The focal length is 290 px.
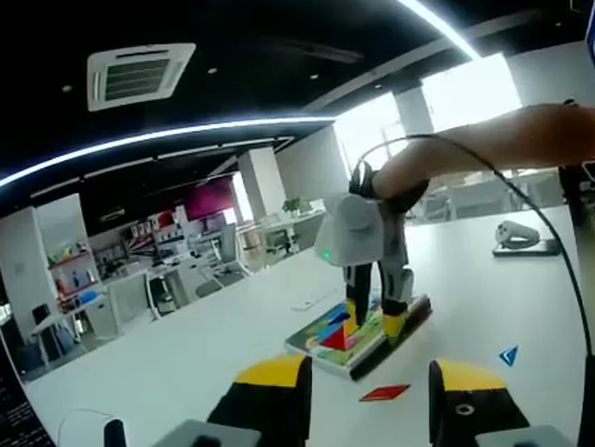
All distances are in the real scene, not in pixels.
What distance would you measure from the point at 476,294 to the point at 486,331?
10.8 cm

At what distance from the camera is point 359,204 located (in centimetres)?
27.4

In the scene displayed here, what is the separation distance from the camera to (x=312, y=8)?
209.3 centimetres

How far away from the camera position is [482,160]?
263mm

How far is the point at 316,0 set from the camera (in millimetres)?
1983

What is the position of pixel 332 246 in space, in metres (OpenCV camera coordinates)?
(0.034, 0.023, 0.287)

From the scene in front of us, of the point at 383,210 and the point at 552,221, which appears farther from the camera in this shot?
the point at 552,221

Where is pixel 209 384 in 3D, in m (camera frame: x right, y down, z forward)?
(-0.163, 0.267, 0.427)

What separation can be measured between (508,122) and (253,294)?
0.756m

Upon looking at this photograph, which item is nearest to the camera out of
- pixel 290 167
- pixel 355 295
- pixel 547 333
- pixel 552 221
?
pixel 547 333

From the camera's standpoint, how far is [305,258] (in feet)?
3.384

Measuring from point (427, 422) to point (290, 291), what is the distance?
0.553 metres

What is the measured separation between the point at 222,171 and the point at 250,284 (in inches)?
185.27

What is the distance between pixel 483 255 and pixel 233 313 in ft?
2.026

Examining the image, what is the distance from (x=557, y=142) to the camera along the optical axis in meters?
0.212

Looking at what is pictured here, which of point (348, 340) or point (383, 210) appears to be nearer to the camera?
point (383, 210)

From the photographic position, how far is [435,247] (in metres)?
0.673

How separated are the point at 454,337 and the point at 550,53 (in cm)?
414.9

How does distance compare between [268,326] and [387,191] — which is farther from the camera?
[268,326]

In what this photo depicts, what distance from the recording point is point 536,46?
226.6 cm

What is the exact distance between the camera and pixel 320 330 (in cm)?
45.5

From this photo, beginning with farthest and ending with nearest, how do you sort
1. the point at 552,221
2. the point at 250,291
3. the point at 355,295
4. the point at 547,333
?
the point at 250,291 > the point at 552,221 > the point at 355,295 > the point at 547,333

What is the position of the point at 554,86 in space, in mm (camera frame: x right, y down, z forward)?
(3089, -1787, 2266)
